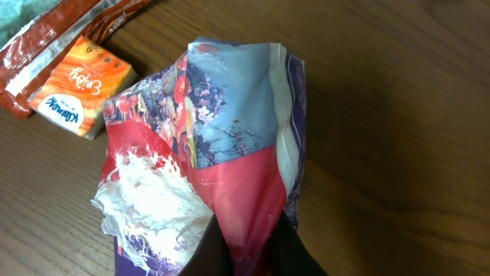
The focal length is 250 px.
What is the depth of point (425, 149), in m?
0.261
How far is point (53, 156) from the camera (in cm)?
22.0
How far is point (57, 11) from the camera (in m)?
0.202
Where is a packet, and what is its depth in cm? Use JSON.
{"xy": [210, 117], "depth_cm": 6.1}
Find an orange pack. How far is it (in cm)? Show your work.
Position in the image: (90, 76)
Endpoints: (57, 124), (108, 51)
Apparent size = √((108 - 57)² + (124 - 51)²) = 89 px
Real size ≈ 7.2 cm
Depth = focal length × real size / apparent size = 250 × 7.2 / 89 = 20.2 cm
